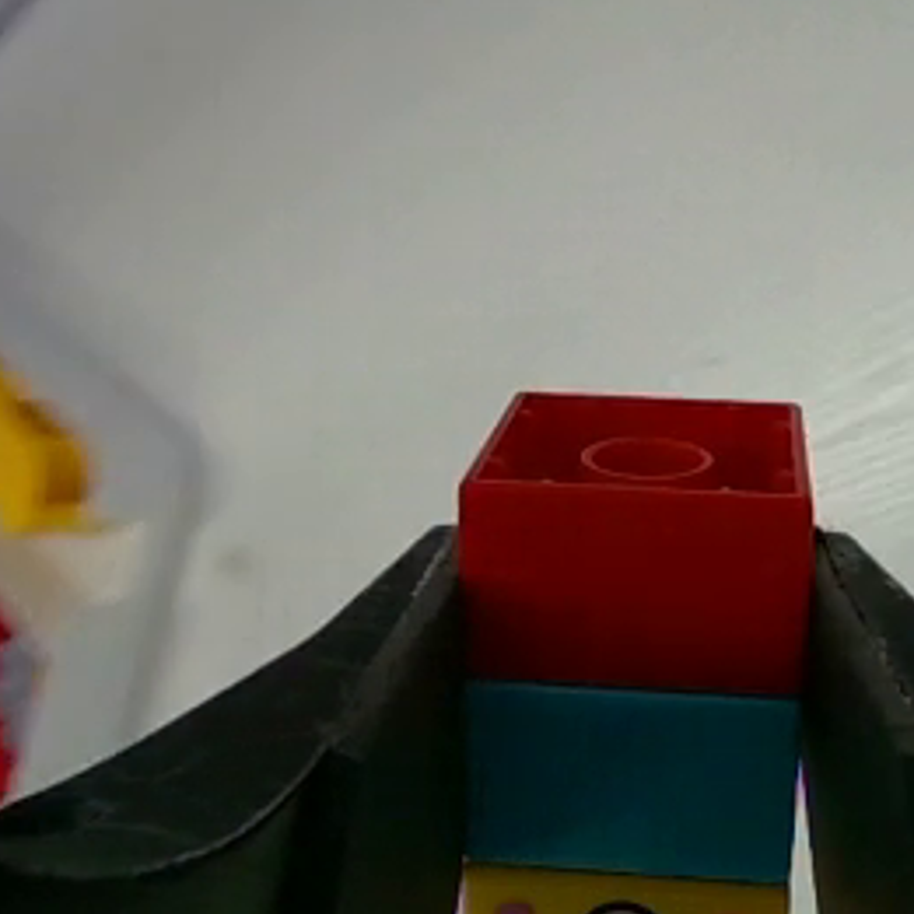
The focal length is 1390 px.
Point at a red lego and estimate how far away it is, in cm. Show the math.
Position in the image: (635, 530)
Edge pixels: (461, 531), (814, 552)
Size in pixels = √((814 − 461)² + (552 − 531)²) = 354 px
Actual size ≈ 3.2 cm
Depth = focal length × actual size / size in pixels = 1390 × 3.2 / 354 = 12.6 cm
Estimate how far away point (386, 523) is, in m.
0.40
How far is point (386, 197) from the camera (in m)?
0.41
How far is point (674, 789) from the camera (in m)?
0.13
